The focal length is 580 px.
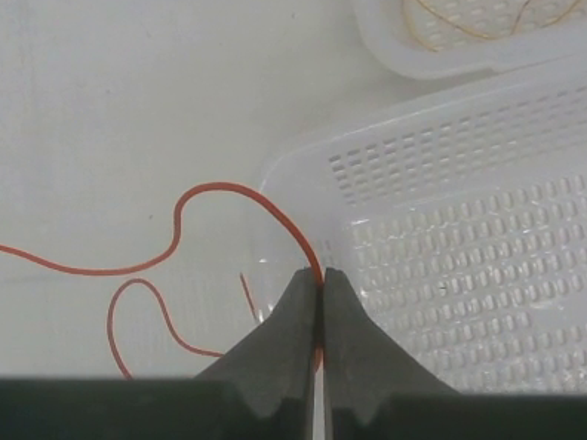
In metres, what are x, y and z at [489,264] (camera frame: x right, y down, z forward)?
(0.129, 0.029, 0.373)

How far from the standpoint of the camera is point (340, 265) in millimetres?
384

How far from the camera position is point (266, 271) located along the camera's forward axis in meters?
0.301

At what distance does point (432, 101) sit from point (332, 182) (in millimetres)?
79

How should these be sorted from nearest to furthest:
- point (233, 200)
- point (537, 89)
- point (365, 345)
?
point (365, 345), point (537, 89), point (233, 200)

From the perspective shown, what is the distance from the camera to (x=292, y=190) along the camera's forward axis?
1.053ft

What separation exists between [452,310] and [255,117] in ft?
0.628

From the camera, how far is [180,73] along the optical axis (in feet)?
1.414

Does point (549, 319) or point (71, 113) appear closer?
point (549, 319)

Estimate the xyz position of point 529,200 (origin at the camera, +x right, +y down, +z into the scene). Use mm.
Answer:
(156, -13, 372)

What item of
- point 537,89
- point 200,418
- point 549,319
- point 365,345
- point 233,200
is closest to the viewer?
point 200,418

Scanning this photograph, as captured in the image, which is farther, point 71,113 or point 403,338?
point 71,113

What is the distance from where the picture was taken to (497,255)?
0.373m

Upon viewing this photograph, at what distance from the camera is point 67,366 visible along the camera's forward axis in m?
0.423

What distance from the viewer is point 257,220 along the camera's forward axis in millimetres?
312

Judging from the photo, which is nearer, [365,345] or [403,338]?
[365,345]

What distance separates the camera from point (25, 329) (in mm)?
432

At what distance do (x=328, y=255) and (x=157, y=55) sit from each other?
0.659ft

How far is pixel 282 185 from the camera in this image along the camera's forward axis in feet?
1.025

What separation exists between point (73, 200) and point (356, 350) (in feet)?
1.265

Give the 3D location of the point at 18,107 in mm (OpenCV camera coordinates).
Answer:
(-210, -86, 452)

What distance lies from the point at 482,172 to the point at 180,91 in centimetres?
22.3

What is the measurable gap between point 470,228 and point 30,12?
1.221 feet
